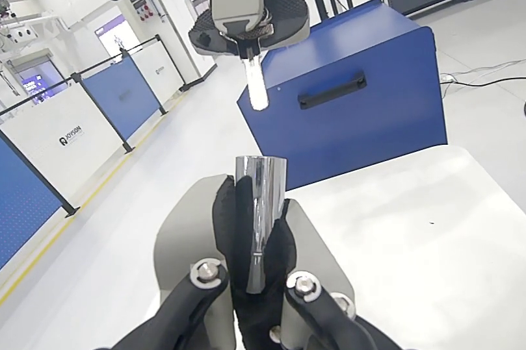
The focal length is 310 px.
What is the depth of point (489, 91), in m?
1.829
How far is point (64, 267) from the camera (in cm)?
243.7
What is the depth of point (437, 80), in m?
0.604
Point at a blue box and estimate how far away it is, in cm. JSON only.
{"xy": [354, 94], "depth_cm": 63.9}
